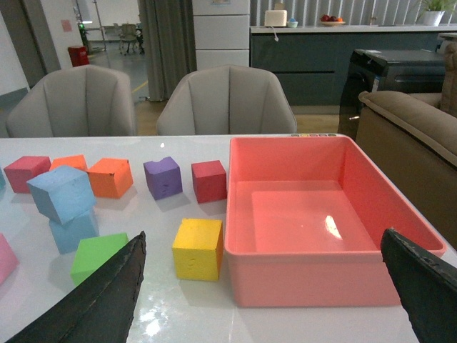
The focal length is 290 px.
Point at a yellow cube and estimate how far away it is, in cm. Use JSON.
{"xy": [198, 243], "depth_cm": 38.0}
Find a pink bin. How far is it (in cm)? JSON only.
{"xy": [311, 205], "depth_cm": 54.9}
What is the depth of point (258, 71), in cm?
104.4
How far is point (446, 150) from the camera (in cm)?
101.4
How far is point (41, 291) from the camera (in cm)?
39.6
